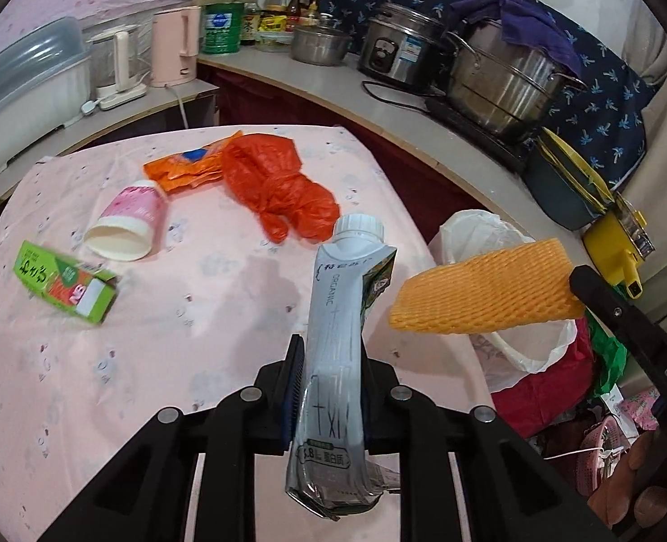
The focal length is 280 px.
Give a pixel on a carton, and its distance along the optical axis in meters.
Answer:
(338, 337), 0.087 meters

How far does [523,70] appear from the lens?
0.36 metres

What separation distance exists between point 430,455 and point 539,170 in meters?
0.63

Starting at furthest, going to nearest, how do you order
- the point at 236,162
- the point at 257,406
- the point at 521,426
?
the point at 521,426 > the point at 236,162 > the point at 257,406

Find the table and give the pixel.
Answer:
(190, 319)

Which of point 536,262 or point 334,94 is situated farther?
point 334,94

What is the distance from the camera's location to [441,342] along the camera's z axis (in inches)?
9.87

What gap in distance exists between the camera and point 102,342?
0.566ft

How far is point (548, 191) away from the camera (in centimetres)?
43.0

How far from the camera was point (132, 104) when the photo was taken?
46.2 cm

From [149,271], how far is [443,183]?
465 millimetres

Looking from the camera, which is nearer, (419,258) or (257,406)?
(257,406)

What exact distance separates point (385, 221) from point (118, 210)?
30.1 cm

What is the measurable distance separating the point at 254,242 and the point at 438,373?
220mm

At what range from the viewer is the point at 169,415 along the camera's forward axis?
0.06 metres

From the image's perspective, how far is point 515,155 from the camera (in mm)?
480

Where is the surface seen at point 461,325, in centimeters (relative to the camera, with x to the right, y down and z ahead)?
(7.6, 3.2, 15.0)

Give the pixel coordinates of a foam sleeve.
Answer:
[482, 294]

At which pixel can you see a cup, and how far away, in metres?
[129,222], 0.201 metres

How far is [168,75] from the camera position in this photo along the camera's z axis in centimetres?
52.1

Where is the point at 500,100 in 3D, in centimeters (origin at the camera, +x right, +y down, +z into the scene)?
(36.8, -37.0, 43.9)
